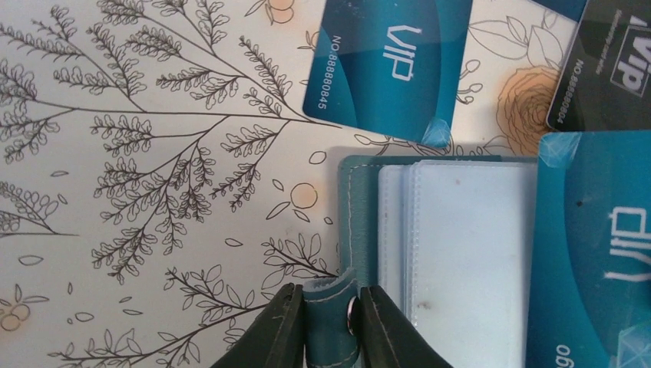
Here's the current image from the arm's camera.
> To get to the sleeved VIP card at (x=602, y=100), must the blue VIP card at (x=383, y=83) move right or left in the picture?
Right.
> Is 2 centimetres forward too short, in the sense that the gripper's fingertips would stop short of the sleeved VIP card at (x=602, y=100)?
Yes.
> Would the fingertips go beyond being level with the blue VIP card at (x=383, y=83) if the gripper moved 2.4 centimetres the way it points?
No.
